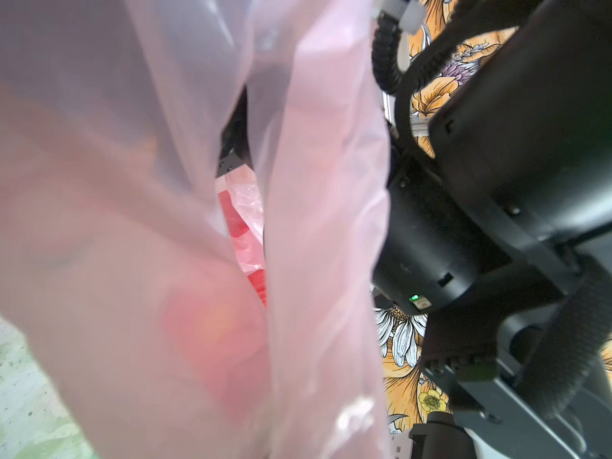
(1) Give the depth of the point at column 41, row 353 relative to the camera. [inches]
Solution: 8.0 inches
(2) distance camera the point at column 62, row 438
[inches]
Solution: 8.9 inches
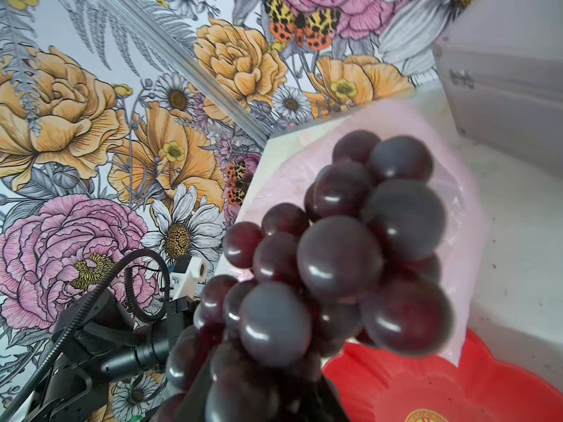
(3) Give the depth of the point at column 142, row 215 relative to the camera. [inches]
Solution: 25.2 inches
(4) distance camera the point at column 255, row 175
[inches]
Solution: 31.9 inches
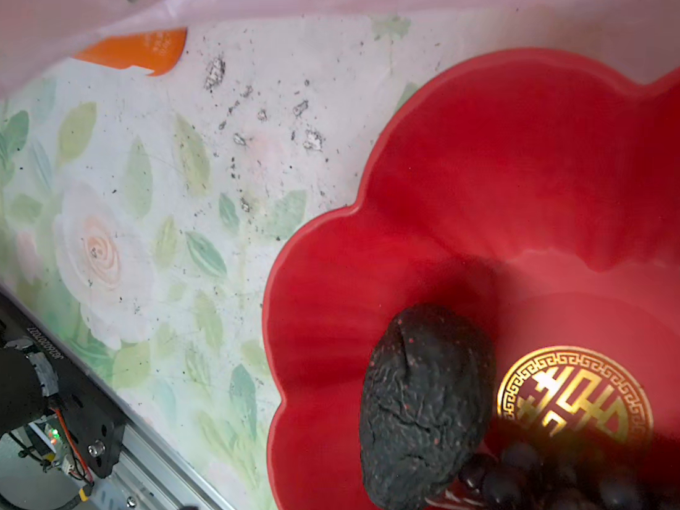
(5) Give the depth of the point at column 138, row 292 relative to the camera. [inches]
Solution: 12.0 inches
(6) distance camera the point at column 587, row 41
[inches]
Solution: 5.7 inches
